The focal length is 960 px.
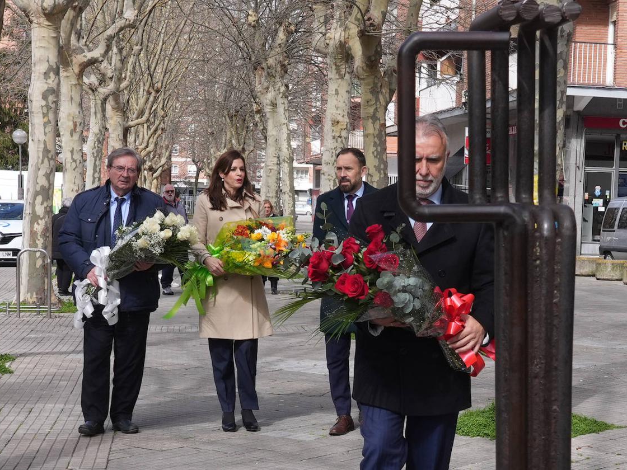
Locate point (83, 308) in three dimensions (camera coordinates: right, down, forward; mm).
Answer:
(-1673, 531, 6956)

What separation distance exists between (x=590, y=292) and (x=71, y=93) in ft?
39.5

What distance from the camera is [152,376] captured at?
9.92m

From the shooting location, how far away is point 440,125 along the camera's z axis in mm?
3726

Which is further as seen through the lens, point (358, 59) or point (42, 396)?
point (358, 59)

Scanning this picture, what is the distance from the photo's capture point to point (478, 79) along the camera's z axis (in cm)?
172

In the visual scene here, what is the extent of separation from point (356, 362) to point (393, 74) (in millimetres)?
14927

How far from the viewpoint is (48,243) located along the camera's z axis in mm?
16549

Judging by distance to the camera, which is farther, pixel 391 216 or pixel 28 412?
pixel 28 412

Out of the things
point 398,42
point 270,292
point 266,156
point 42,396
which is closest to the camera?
point 42,396

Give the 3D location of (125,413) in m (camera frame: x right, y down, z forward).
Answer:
(-1.43, 1.36, 7.29)

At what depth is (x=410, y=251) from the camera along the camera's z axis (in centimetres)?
352

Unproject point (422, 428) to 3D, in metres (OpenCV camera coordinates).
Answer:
(0.44, 0.78, 3.85)

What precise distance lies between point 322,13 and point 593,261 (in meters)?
11.0

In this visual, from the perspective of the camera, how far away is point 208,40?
36957mm

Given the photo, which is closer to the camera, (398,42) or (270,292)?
(270,292)

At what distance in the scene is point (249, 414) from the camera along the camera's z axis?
7.46 metres

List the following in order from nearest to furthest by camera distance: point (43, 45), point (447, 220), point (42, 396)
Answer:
point (447, 220), point (42, 396), point (43, 45)

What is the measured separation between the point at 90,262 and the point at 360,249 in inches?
150

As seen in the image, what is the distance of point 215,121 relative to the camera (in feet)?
190

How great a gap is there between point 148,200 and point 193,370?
11.1 ft

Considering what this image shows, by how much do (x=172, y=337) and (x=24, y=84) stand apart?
2908 centimetres

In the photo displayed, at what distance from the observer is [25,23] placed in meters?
29.1
